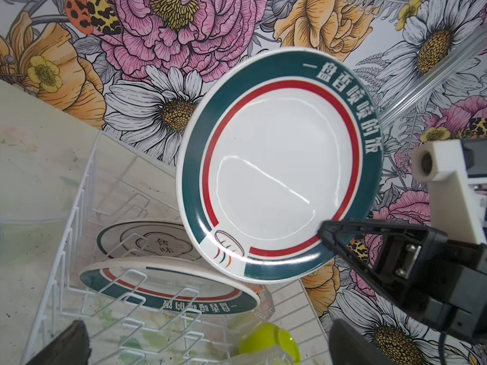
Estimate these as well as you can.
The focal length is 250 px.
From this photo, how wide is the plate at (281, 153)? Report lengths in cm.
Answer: 17.5 cm
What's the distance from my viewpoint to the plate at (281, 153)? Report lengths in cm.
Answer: 20.8 cm
